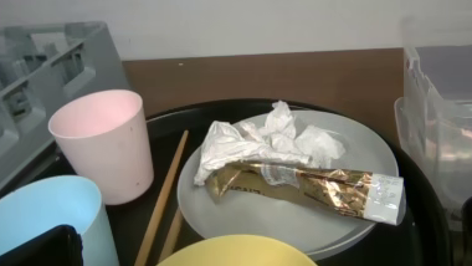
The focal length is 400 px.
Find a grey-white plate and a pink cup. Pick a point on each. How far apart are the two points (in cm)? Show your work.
Grey-white plate: pixel (314, 230), depth ≈ 31.1 cm
Pink cup: pixel (96, 146), depth ≈ 31.1 cm
Gap in the image plane ≈ 18.1 cm
Depth gap = 31.1 - 31.1 = 0.0 cm
Straight-line distance = √(gap in the image plane² + depth gap²) = √(18.1² + 0.0²) = 18.1 cm
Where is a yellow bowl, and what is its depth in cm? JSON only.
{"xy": [231, 265], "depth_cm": 25.4}
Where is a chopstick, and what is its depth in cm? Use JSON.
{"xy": [152, 225], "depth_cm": 32.9}
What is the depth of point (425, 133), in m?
0.31
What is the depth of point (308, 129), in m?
0.38
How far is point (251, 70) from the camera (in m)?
0.59
